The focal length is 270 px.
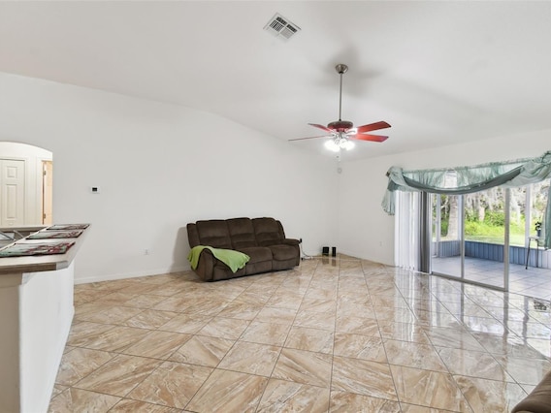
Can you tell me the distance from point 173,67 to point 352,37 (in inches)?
92.2

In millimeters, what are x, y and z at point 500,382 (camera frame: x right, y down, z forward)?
(1717, 1346, 2081)

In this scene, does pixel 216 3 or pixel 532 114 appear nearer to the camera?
pixel 216 3

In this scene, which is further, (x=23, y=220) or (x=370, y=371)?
(x=23, y=220)

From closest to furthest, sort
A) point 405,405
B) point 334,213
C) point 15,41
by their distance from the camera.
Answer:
point 405,405 < point 15,41 < point 334,213

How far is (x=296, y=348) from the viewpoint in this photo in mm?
2552

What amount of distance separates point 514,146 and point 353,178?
3263mm

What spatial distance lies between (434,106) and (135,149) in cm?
473

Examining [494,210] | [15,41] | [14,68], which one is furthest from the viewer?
[494,210]

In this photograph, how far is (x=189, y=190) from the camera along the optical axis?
5323mm

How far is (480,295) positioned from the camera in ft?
13.8

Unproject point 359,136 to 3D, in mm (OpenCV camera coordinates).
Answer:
(1040, -870, 3392)

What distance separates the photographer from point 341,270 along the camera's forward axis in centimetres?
564

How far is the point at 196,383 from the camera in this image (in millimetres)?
2055

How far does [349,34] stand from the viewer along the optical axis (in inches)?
105

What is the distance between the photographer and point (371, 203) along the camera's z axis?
649 cm

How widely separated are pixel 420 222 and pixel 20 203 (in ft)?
25.5

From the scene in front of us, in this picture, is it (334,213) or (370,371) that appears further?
(334,213)

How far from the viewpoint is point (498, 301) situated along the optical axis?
12.7 feet

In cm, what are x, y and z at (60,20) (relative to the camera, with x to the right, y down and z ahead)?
(-216, -186, 278)

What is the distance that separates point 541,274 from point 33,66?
890 cm

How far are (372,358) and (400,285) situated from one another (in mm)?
2518

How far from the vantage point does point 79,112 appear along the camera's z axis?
171 inches
